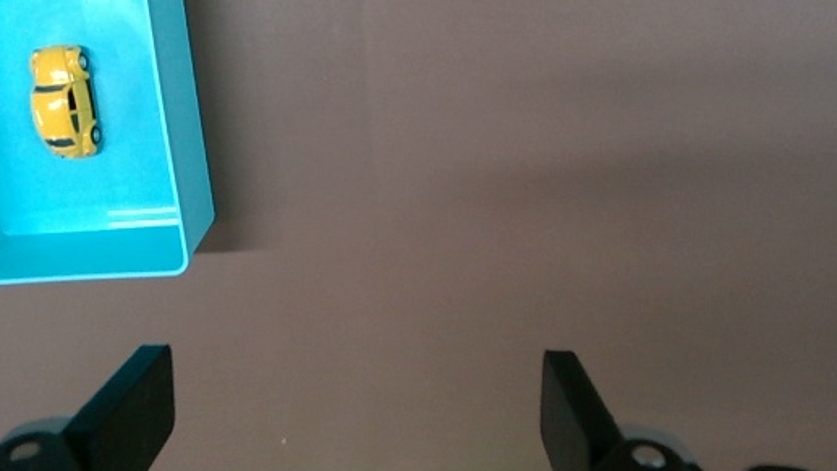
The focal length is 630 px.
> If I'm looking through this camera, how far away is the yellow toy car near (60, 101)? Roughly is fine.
About 56 cm.
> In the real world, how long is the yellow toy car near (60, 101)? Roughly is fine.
Maybe 10 cm.
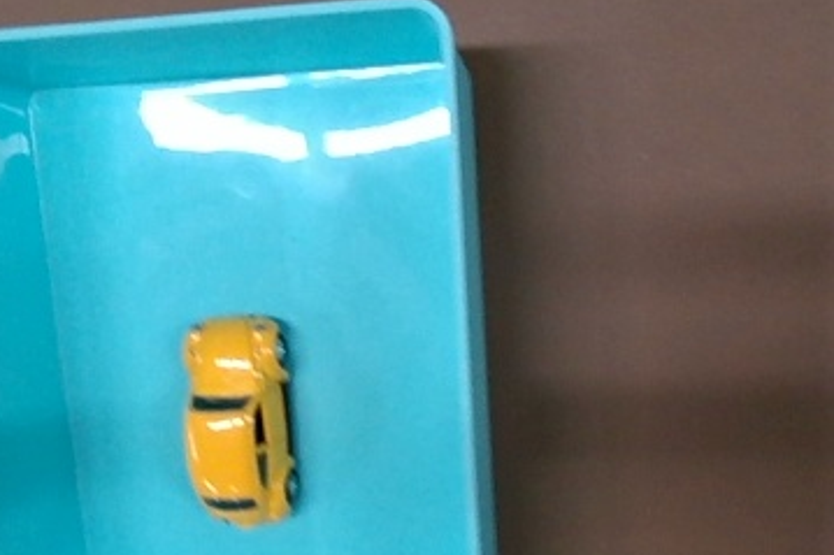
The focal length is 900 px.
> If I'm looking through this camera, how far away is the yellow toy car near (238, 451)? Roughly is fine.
About 41 cm.
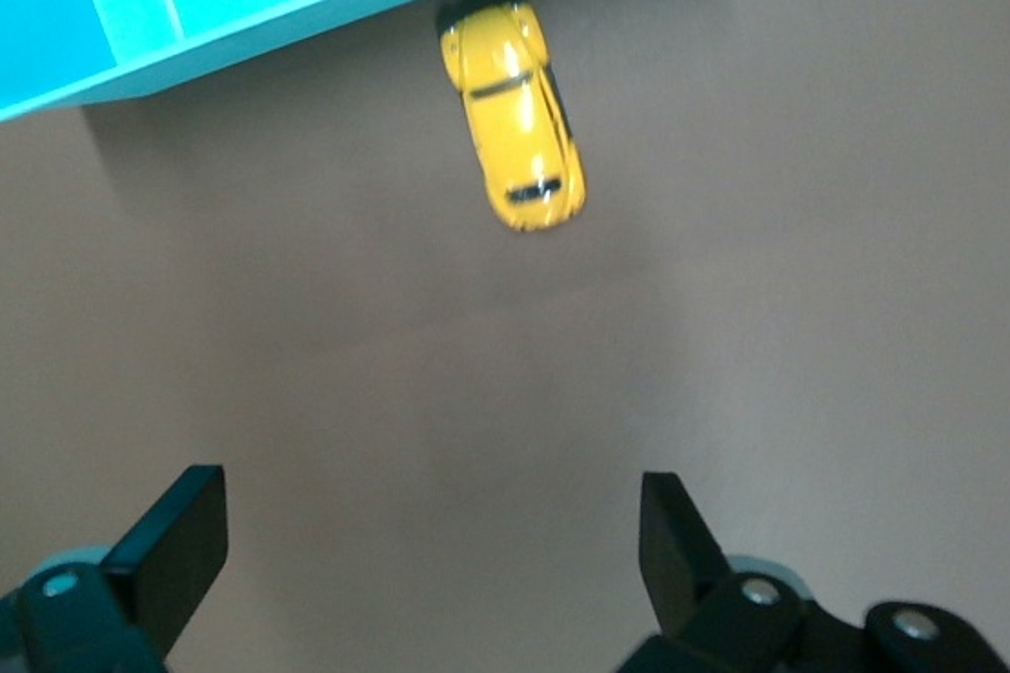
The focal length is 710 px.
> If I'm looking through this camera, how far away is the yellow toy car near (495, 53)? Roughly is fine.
About 32 cm.
